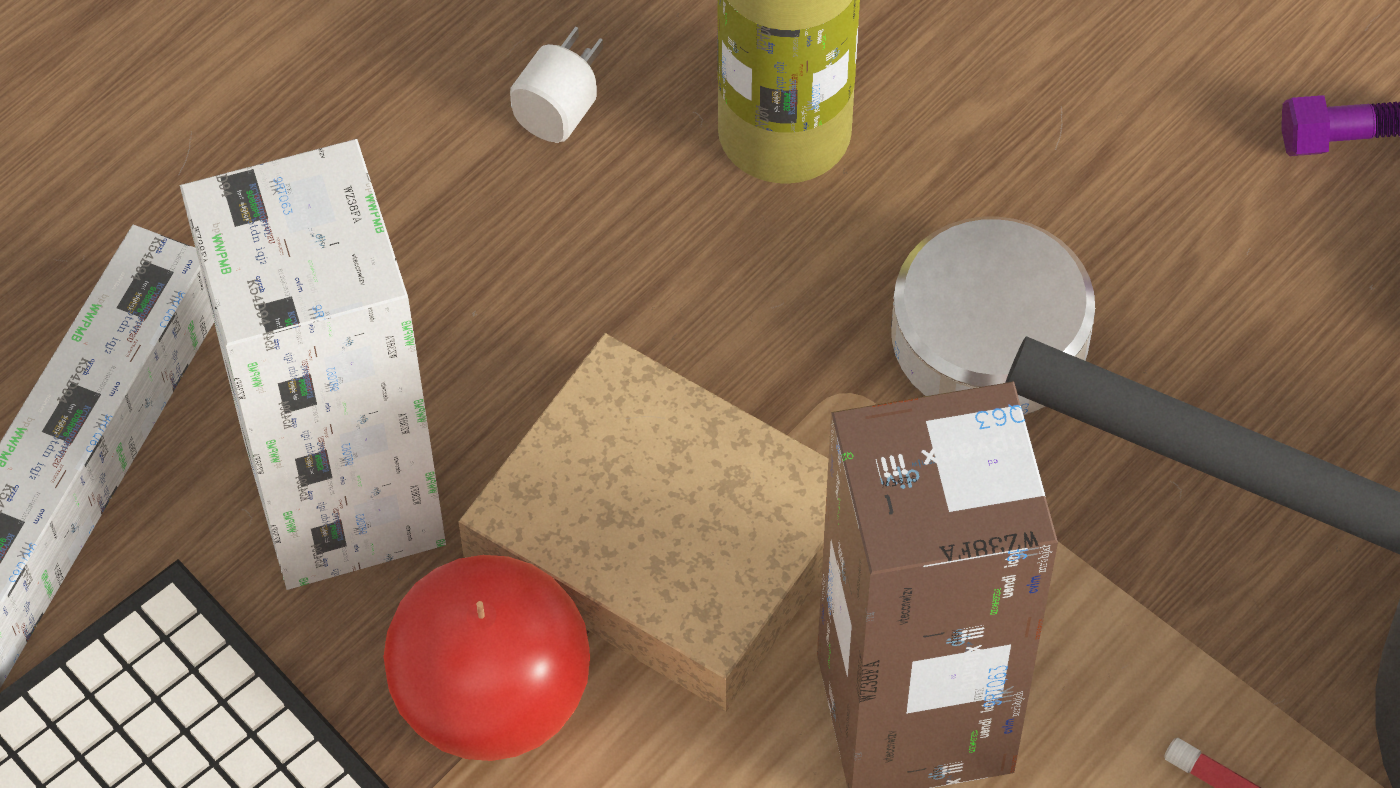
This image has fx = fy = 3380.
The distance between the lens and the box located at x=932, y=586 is 1.19 m.
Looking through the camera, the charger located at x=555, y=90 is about 1.48 m away.
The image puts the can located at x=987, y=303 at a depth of 1.42 m.
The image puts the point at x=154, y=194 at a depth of 1.49 m.
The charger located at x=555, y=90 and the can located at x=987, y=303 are 0.21 m apart.
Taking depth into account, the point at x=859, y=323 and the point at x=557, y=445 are 0.15 m apart.
